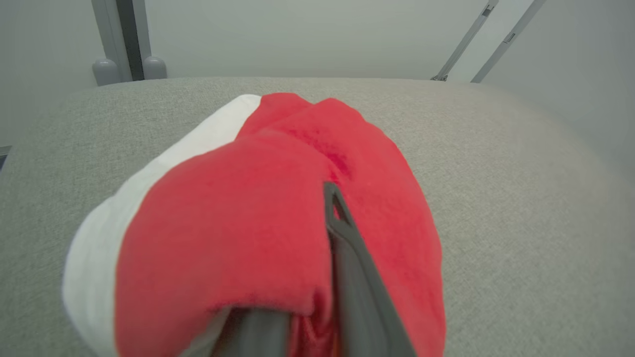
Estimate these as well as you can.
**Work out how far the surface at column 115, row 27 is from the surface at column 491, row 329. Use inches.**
My estimate is 24.7 inches.

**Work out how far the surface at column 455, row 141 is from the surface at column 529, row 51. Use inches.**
My estimate is 31.9 inches.

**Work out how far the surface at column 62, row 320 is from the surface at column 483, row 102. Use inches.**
My estimate is 23.8 inches.

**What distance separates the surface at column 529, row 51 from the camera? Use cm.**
77.8 centimetres.

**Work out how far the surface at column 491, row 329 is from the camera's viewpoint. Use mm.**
Looks like 154 millimetres.

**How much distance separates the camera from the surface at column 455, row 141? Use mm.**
About 306 millimetres.

